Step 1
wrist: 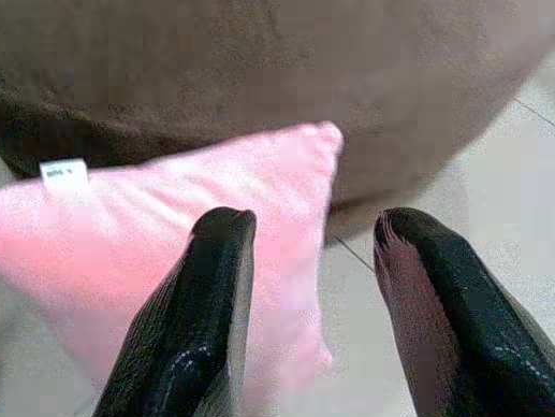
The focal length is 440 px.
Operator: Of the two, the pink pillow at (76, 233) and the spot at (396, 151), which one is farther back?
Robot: The spot at (396, 151), by depth.
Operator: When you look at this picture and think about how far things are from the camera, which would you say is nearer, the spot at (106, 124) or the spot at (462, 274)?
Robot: Should be the spot at (462, 274).
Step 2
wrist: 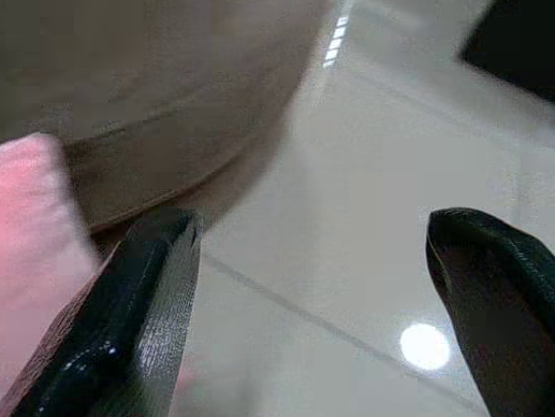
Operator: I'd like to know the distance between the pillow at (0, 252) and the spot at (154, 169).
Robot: I'd say 6.1 in.
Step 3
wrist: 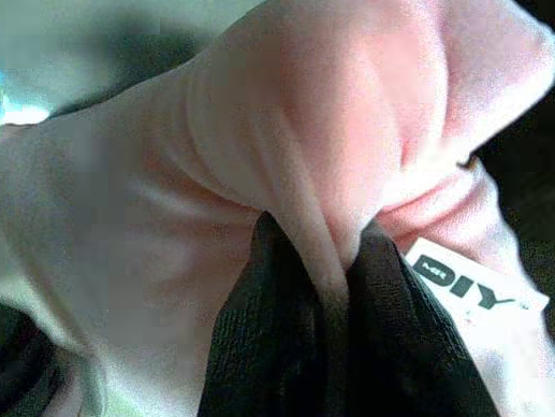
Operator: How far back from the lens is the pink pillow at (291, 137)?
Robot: Around 2.7 in.
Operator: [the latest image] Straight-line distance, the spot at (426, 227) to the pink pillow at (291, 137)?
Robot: 2.1 in
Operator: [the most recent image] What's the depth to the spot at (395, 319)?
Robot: 2.5 in, roughly.
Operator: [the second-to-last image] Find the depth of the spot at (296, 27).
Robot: 16.7 in from the camera.
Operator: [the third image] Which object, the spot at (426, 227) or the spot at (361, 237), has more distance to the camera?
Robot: The spot at (426, 227) lies farther out.
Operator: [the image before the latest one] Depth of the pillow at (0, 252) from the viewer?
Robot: About 10.0 in from the camera.
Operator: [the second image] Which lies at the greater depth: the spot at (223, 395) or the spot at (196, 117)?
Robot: I'd go with the spot at (223, 395).
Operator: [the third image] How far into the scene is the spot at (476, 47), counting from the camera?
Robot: 3.0 in or so.
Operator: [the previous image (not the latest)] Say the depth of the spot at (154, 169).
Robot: 15.3 in.
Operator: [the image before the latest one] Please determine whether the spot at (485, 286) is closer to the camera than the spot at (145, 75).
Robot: Yes.
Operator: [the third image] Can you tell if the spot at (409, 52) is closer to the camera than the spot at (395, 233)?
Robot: Yes.
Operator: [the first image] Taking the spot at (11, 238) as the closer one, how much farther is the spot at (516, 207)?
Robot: Approximately 18.8 in.
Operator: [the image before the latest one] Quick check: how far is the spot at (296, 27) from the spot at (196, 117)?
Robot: That's roughly 5.7 in.
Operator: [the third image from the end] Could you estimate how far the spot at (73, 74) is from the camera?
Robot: Approximately 12.4 in.
